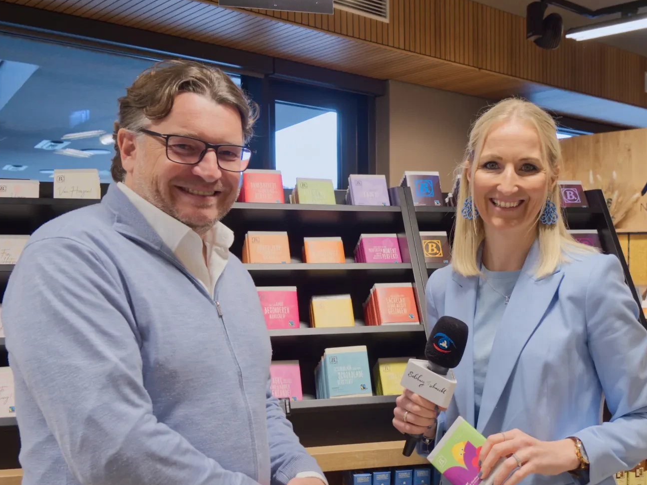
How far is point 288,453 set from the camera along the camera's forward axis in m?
1.57

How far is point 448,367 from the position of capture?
1.52 m

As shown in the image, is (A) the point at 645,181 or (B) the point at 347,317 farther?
(A) the point at 645,181

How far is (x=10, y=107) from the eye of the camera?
5169mm

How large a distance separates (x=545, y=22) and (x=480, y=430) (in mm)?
5561

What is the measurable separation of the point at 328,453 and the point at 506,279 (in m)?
0.91

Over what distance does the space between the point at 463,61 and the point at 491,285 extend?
17.0 ft

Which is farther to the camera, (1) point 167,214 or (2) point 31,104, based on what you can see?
(2) point 31,104

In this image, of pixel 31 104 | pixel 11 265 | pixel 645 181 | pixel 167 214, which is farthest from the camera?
pixel 645 181

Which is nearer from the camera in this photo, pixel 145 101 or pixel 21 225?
pixel 145 101

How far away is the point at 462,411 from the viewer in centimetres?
166

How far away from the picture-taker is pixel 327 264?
8.89 feet

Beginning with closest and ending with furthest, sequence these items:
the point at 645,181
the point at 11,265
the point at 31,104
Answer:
the point at 11,265, the point at 31,104, the point at 645,181

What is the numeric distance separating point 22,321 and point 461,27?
6130 millimetres

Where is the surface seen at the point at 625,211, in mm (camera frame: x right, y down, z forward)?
(3050, -318, 6768)

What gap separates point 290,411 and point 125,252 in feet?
4.26

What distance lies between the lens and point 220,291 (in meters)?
1.47

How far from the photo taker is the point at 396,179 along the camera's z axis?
669 centimetres

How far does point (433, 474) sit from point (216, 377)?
48.8 inches

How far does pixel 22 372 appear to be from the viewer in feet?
4.01

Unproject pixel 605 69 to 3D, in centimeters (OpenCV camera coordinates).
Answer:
(334, -206, 801)

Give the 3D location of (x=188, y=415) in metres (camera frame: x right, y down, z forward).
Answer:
(-0.24, 0.32, 1.28)

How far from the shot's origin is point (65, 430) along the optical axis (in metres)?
1.15
